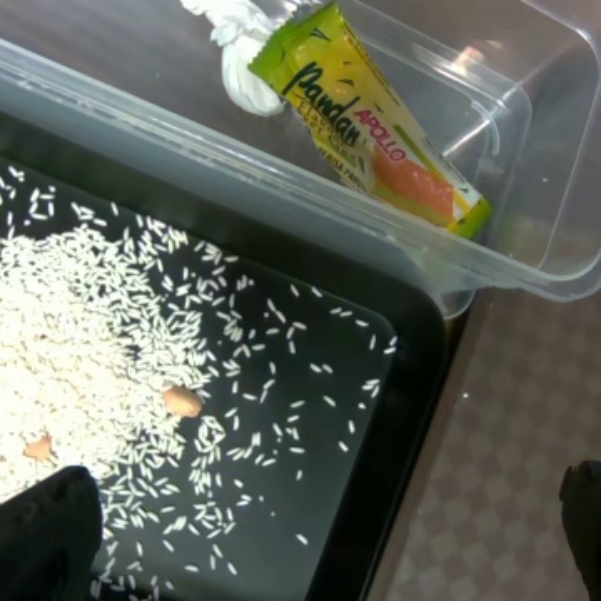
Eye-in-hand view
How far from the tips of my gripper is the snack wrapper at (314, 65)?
18.9cm.

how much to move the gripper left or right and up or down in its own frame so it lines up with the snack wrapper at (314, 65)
0.5cm to the left / 6.1cm up.

